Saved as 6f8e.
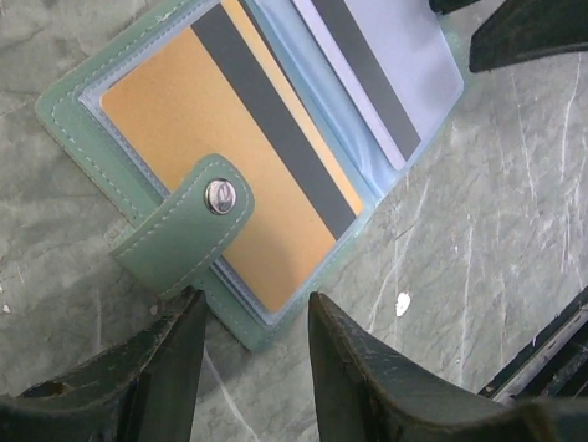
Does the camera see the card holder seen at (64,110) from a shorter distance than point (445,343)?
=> yes
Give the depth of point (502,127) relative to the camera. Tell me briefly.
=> 254 millimeters from the camera.
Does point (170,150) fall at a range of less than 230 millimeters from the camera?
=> yes
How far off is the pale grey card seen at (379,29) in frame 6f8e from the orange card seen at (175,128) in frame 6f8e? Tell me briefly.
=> Just about 88 millimeters.
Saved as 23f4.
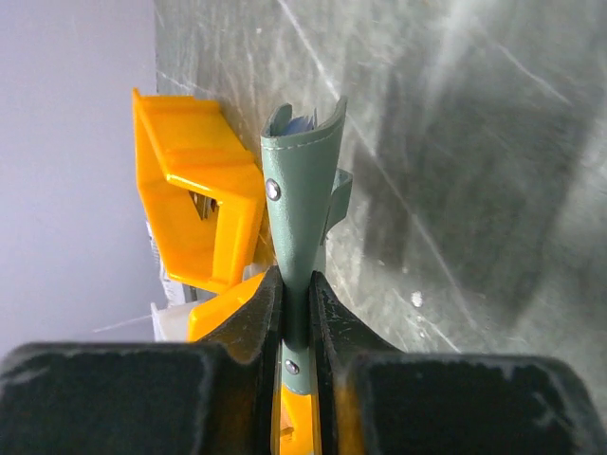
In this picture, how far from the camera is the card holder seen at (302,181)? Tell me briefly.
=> About 108 millimeters from the camera.
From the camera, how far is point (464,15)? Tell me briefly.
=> Depth: 140 millimeters.
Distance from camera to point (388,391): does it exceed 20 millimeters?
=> yes
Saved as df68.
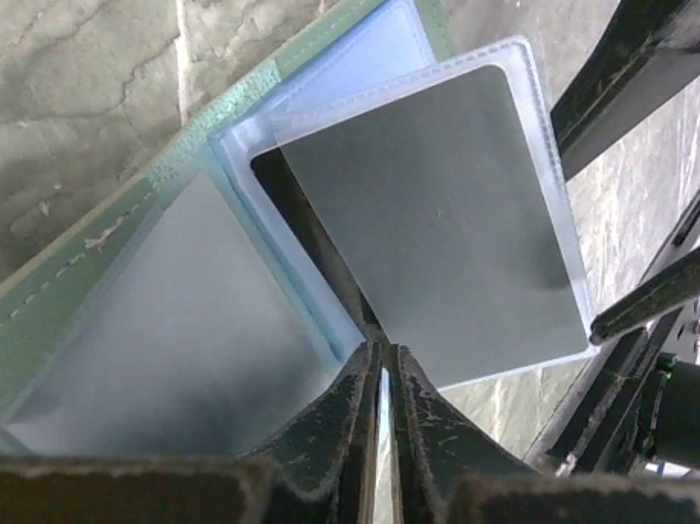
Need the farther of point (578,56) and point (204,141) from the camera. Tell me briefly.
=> Looks like point (578,56).
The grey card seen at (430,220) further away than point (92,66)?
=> yes
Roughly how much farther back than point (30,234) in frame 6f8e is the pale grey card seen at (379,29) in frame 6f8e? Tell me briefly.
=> Something like 59 millimeters.
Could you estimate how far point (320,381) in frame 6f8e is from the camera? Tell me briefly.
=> 118 millimeters.
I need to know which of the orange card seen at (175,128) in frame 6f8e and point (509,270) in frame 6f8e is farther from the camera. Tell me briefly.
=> Probably point (509,270) in frame 6f8e.
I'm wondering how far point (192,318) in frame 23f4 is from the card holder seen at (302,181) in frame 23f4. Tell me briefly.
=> Approximately 205 millimeters.
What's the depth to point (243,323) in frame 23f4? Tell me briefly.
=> The camera is 88 millimeters from point (243,323) in frame 23f4.
